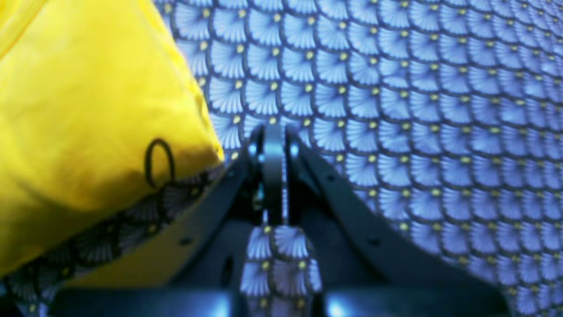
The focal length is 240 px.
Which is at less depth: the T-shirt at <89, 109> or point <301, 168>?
That would be point <301, 168>.
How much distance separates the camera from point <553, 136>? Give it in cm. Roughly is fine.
Approximately 23 centimeters.
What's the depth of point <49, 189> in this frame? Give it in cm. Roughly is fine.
It's 12 centimeters away.
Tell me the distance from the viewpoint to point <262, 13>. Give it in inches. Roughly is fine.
Approximately 8 inches.
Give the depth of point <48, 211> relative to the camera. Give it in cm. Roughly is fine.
About 12 centimeters from the camera.
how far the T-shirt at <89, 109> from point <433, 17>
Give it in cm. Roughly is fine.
Estimated: 28 centimeters.
